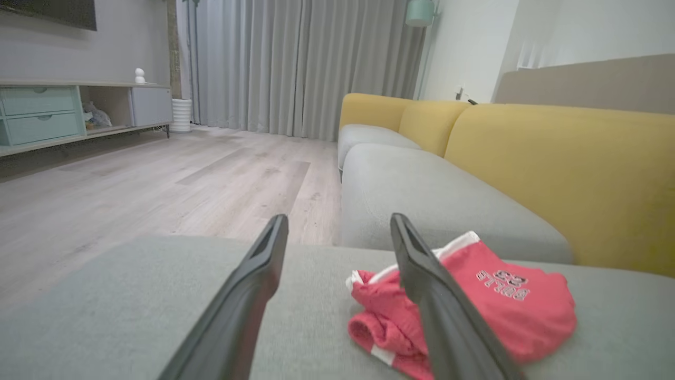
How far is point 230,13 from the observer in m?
3.10

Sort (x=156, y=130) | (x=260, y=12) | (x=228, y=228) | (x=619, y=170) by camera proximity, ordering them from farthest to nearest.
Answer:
(x=260, y=12)
(x=156, y=130)
(x=228, y=228)
(x=619, y=170)

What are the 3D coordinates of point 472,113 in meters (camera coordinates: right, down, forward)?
(0.729, -0.474, 1.383)

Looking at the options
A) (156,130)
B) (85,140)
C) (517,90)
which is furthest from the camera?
(156,130)

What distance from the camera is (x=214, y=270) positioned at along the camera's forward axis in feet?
1.06

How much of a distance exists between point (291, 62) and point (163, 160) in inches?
85.78

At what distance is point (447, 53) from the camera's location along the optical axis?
8.157ft

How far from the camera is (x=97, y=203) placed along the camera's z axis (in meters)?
1.17

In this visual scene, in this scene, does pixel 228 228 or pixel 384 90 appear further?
pixel 384 90

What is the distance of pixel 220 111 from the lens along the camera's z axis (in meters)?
3.48

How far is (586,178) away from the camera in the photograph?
2.214 ft

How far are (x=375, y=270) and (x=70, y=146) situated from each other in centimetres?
266.7

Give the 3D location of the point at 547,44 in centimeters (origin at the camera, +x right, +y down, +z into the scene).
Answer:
(131.5, -98.6, 155.0)

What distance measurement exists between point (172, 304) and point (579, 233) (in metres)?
0.91

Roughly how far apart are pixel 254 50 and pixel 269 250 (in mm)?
3849

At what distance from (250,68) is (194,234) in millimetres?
2980

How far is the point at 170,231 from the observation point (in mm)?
1045

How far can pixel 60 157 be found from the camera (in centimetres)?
166.8

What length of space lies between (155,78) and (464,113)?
3019 mm

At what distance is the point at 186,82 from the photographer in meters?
3.19

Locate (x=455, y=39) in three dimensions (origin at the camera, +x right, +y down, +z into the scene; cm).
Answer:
(108.8, -149.4, 233.5)

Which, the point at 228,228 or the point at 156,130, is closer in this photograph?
the point at 228,228

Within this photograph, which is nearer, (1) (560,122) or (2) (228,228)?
(1) (560,122)
